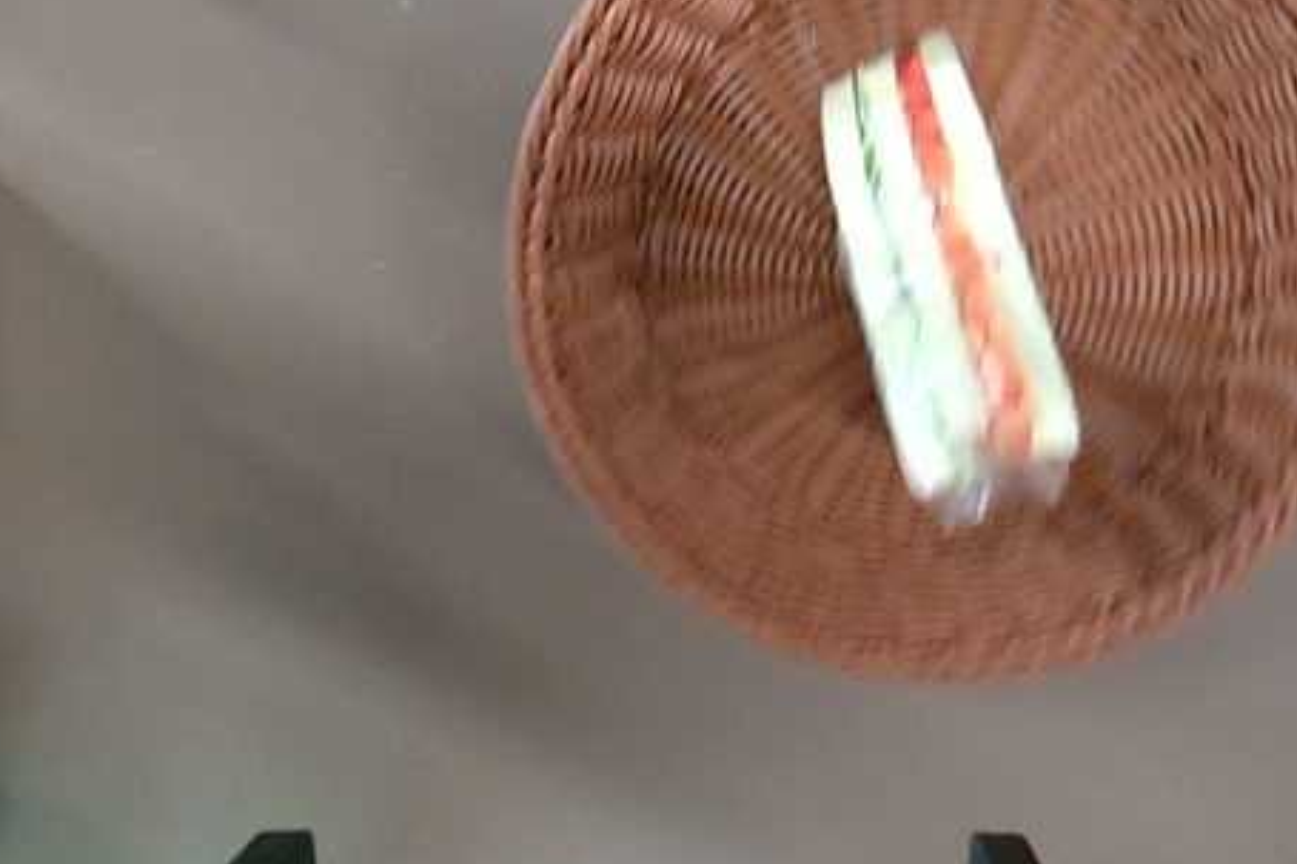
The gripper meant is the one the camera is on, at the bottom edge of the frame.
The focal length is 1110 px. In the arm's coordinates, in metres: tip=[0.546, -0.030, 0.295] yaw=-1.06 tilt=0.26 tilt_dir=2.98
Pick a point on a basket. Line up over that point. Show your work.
Basket: at (674, 366)
Where the gripper would land: (814, 369)
Gap right in the image ≈ -0.055 m
Gap up in the image ≈ 0.000 m
Image right, in the arm's axes = (cos(yaw), sin(yaw)) = (cos(-1.06), sin(-1.06)) = (0.489, -0.872)
Image up, in the arm's axes = (-sin(yaw), cos(yaw)) = (0.872, 0.489)
Move = gap right × image right + gap up × image up = -0.055 × (0.489, -0.872) + 0.000 × (0.872, 0.489) = (-0.027, 0.048) m
New position = tip + move = (0.546, -0.030) + (-0.027, 0.048) = (0.519, 0.018) m
Distance to move = √((-0.027)² + 0.048²) = 0.055 m
Lined up to begin with (within 0.02 m)? 0.055 ≥ 0.02, so no
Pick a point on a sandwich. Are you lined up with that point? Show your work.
Sandwich: at (953, 266)
Where the gripper would land: (814, 369)
Gap right in the image ≈ 0.047 m
Gap up in the image ≈ 0.053 m
Image right, in the arm's axes = (cos(yaw), sin(yaw)) = (cos(-1.06), sin(-1.06)) = (0.489, -0.872)
Image up, in the arm's axes = (-sin(yaw), cos(yaw)) = (0.872, 0.489)
Move = gap right × image right + gap up × image up = 0.047 × (0.489, -0.872) + 0.053 × (0.872, 0.489) = (0.069, -0.015) m
New position = tip + move = (0.546, -0.030) + (0.069, -0.015) = (0.615, -0.045) m
Distance to move = √(0.069² + (-0.015)²) = 0.071 m
Lined up (within 0.02 m)? 0.071 ≥ 0.02, so no
